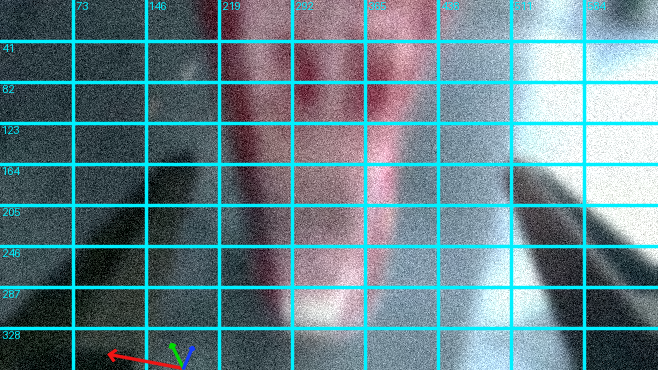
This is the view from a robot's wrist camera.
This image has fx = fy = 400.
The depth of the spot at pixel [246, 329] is 18.8 cm.
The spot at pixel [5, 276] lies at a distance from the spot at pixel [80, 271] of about 6.8 cm.
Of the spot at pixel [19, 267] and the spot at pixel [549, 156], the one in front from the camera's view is the spot at pixel [19, 267].
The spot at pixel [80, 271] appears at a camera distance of 7.9 cm.
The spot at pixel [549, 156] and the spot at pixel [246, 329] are 22.9 cm apart.
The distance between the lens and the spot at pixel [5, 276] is 12.2 cm.
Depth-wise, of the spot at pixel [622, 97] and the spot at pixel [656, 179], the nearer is the spot at pixel [656, 179].
